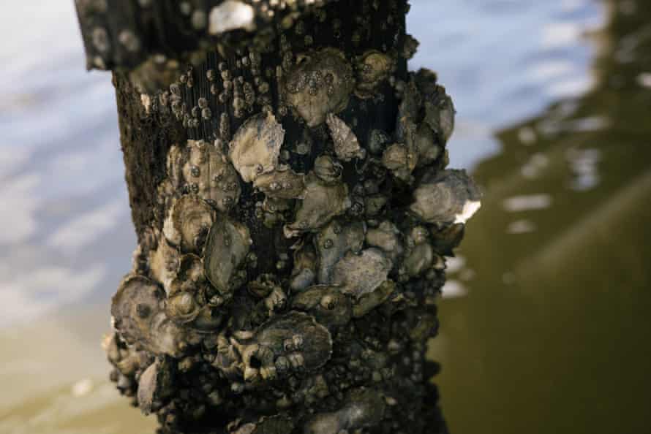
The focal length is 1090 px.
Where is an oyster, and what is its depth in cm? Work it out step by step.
Position in the image: (145, 317)
Opposite edges: (121, 283), (175, 356)
Size in pixels = √((175 − 121)² + (356 − 283)²) = 91 px
True size ≈ 7.3 cm
Depth = focal length × true size ÷ size in pixels = 1090 × 7.3 ÷ 91 = 87.4 cm
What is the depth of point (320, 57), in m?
0.797
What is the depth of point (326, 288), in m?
0.833
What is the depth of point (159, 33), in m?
0.669
